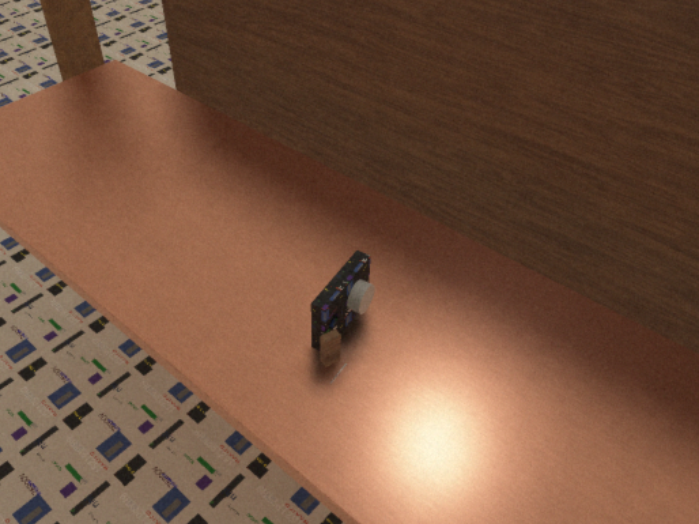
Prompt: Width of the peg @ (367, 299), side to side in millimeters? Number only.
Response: 51

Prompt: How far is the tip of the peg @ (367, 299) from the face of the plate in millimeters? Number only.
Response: 22

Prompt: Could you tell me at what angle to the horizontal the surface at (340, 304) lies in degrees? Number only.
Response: 89

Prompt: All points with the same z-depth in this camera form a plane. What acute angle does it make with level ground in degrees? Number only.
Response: 46

